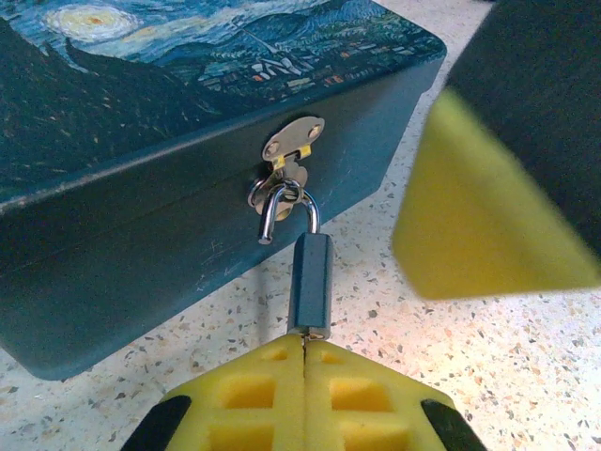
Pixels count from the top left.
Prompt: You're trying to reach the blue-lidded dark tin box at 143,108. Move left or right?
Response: Left

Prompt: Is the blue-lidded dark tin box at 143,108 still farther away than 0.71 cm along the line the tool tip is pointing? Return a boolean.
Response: True

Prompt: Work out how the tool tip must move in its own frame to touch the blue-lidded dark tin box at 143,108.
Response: Left: 3.7 cm, up: 5.9 cm, forward: 1.7 cm

